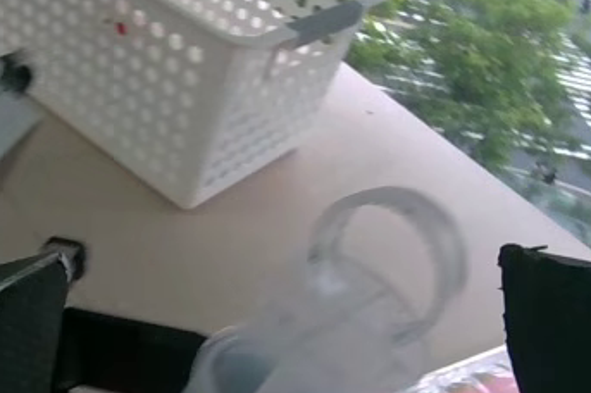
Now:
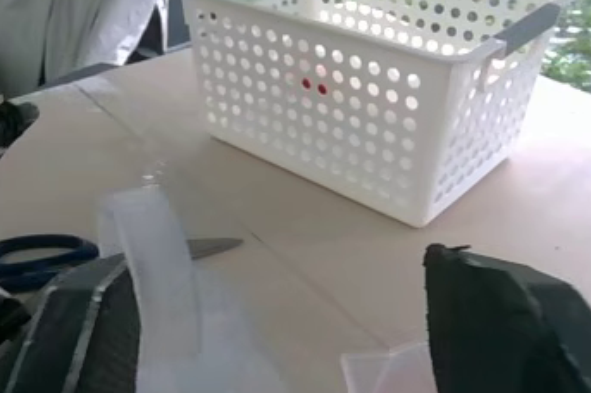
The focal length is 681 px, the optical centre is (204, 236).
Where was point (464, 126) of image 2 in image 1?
[245, 111]
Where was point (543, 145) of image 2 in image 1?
[334, 141]
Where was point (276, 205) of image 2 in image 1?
[37, 158]
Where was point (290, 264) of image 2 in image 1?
[31, 230]
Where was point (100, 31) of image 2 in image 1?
out of view
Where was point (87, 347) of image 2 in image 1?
on the gripper
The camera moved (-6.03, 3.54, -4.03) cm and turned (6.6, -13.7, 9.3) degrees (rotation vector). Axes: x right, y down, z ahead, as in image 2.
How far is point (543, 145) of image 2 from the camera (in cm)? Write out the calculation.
In image 1: (334, 141)
Lens distortion: too large to triangulate
Estimated depth ≈ 60.1 cm
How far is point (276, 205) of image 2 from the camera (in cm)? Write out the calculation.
In image 1: (37, 158)
Lens distortion: small
Without the rotation = (37, 158) rotated by (-6.6, 13.7, -9.3) degrees = (199, 252)
Shift in x = 199 − 276 = -77 px
Pixels from centre = 199 − 204 = -5 px
Depth = (focal length × move right − pixels from centre × move ahead) / shift = (681 × (-6.03) − (-5) × (-4.03)) / (-77) = (-4106.43 − 20.15) / (-77) = -4126.58 / (-77) = 53.6 cm
